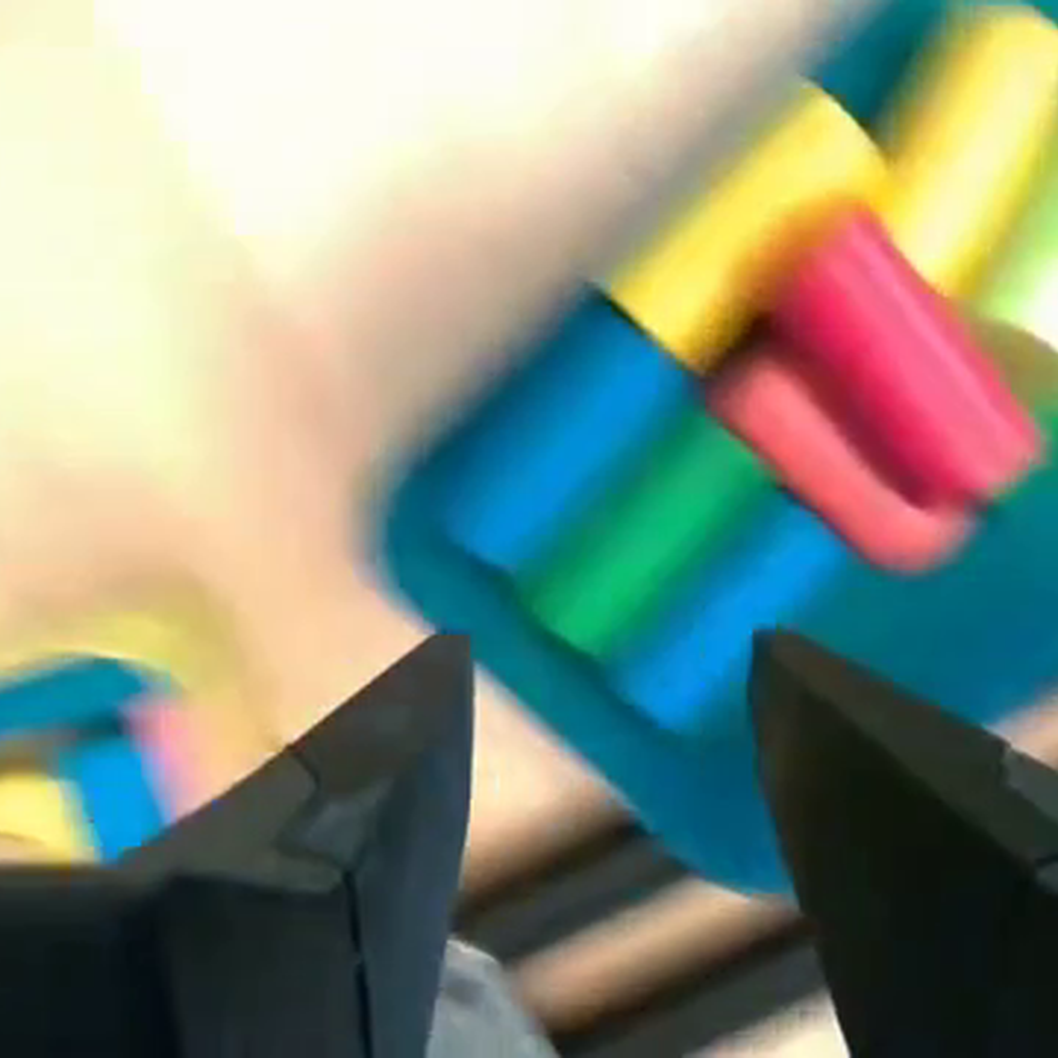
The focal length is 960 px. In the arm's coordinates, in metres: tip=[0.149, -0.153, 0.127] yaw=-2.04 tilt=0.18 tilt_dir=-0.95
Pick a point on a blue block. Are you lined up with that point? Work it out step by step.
Blue block: at (571, 415)
Where the gripper would land: (521, 518)
Gap right in the picture ≈ 0.011 m
Gap up in the picture ≈ 0.023 m
Picture right, in the arm's axes = (cos(yaw), sin(yaw)) = (cos(-2.04), sin(-2.04)) = (-0.452, -0.892)
Picture up, in the arm's axes = (-sin(yaw), cos(yaw)) = (0.892, -0.452)
Move = gap right * picture right + gap up * picture up = 0.011 * (-0.452, -0.892) + 0.023 * (0.892, -0.452) = (0.016, -0.020) m
Target = tip + move = (0.149, -0.153) + (0.016, -0.020) = (0.165, -0.173) m
Distance to move = sqrt(0.016^2 + (-0.020)^2) = 0.026 m
Lined up (within 0.02 m)? 0.026 >= 0.02, so no
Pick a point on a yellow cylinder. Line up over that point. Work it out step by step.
Yellow cylinder: at (977, 119)
Where the gripper would land: (521, 518)
Gap right in the picture ≈ 0.094 m
Gap up in the picture ≈ 0.086 m
Picture right, in the arm's axes = (cos(yaw), sin(yaw)) = (cos(-2.04), sin(-2.04)) = (-0.452, -0.892)
Picture up, in the arm's axes = (-sin(yaw), cos(yaw)) = (0.892, -0.452)
Move = gap right * picture right + gap up * picture up = 0.094 * (-0.452, -0.892) + 0.086 * (0.892, -0.452) = (0.034, -0.123) m
Target = tip + move = (0.149, -0.153) + (0.034, -0.123) = (0.183, -0.276) m
Distance to move = sqrt(0.034^2 + (-0.123)^2) = 0.128 m
Lined up before the move (within 0.02 m)? 0.128 >= 0.02, so no
